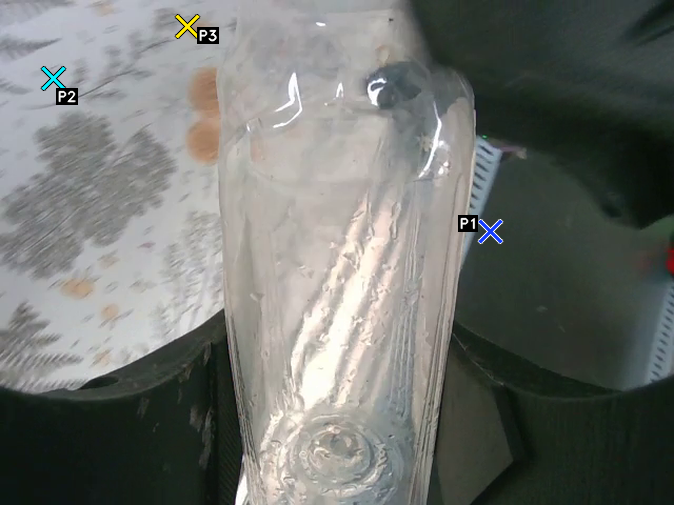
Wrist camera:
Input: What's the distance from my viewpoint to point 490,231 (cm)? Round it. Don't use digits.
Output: forty-four centimetres
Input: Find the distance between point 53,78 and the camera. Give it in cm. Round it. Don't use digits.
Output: twenty-eight centimetres
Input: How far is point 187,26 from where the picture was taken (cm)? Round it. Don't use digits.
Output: thirty-two centimetres
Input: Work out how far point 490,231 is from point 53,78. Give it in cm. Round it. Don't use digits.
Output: forty-one centimetres
